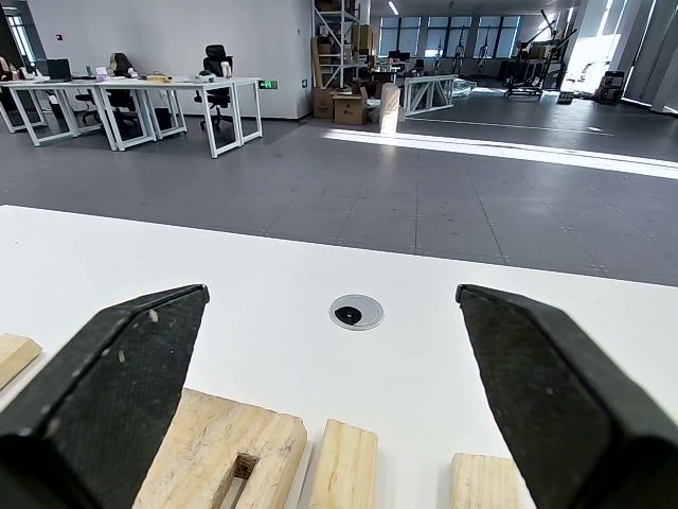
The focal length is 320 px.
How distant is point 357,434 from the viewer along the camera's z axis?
207mm

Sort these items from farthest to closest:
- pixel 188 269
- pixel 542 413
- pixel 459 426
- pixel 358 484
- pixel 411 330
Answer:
1. pixel 188 269
2. pixel 411 330
3. pixel 459 426
4. pixel 358 484
5. pixel 542 413

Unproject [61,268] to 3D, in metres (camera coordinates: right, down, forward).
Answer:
(-0.344, -0.008, 0.406)

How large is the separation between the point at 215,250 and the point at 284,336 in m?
0.194

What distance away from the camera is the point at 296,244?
1.482ft

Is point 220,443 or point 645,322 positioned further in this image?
point 645,322

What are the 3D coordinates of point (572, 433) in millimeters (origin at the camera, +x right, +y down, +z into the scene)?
(40, 27, 54)

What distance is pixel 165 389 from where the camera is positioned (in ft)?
0.250

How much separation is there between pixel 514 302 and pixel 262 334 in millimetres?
267

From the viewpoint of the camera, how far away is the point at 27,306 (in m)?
0.346

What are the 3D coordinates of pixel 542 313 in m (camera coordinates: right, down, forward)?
(0.044, 0.008, 0.068)

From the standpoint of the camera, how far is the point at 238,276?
0.390m

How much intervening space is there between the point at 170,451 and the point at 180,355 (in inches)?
6.00

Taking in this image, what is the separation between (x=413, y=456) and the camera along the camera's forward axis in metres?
0.218

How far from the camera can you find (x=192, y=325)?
0.296ft

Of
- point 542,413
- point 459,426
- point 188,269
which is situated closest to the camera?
point 542,413

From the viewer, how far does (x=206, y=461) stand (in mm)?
189

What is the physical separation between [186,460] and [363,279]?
250mm

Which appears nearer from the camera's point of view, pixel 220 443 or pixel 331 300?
pixel 220 443

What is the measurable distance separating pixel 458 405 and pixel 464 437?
0.082 ft

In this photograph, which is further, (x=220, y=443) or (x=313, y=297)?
(x=313, y=297)

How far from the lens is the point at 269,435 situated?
7.93 inches

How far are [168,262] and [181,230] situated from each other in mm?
89
